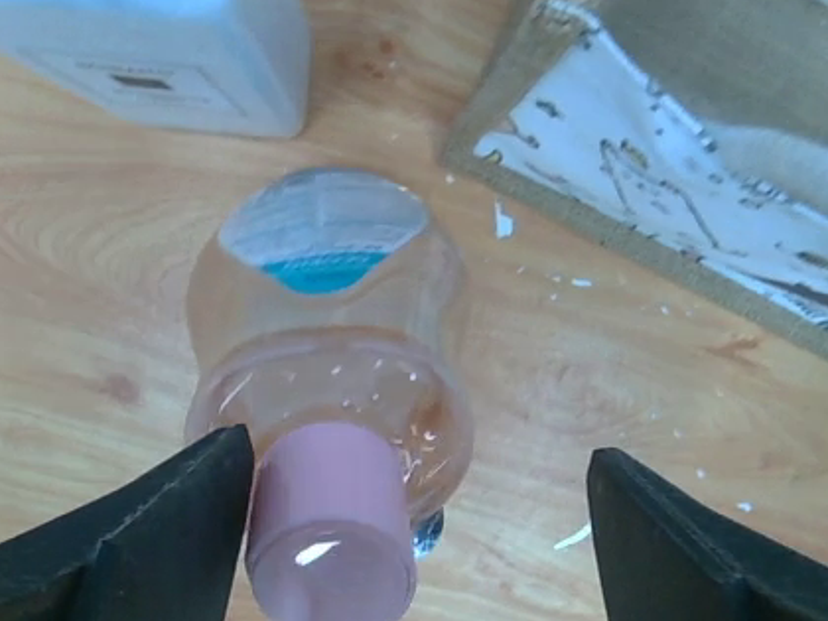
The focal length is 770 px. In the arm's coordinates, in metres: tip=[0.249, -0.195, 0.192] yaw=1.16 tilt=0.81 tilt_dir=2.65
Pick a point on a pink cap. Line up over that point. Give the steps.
Pink cap: pixel (328, 558)
Spot straight below the gripper: (411, 441)
Error right in the image ≈ -0.016 m
Error up in the image ≈ -0.013 m
Image right, in the arm's axes = (cos(yaw), sin(yaw)) = (cos(1.16), sin(1.16)) = (0.399, 0.917)
Image up, in the arm's axes = (-sin(yaw), cos(yaw)) = (-0.917, 0.399)
Move = error right × image right + error up × image up = -0.016 × (0.399, 0.917) + (-0.013) × (-0.917, 0.399) = (0.006, -0.020) m
New position = tip + move = (0.249, -0.195) + (0.006, -0.020) = (0.255, -0.215) m
Length of the move = √(0.006² + (-0.020)²) = 0.021 m
Lined up before moving (within 0.02 m)? 0.021 ≥ 0.02, so no
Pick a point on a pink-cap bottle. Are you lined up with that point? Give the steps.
Pink-cap bottle: pixel (328, 288)
Spot straight below the gripper: (411, 441)
Error right in the image ≈ -0.020 m
Error up in the image ≈ 0.034 m
Image right, in the arm's axes = (cos(yaw), sin(yaw)) = (cos(1.16), sin(1.16)) = (0.399, 0.917)
Image up, in the arm's axes = (-sin(yaw), cos(yaw)) = (-0.917, 0.399)
Move = error right × image right + error up × image up = -0.020 × (0.399, 0.917) + 0.034 × (-0.917, 0.399) = (-0.039, -0.005) m
New position = tip + move = (0.249, -0.195) + (-0.039, -0.005) = (0.210, -0.200) m
Length of the move = √((-0.039)² + (-0.005)²) = 0.039 m
Lined up (within 0.02 m)? 0.039 ≥ 0.02, so no
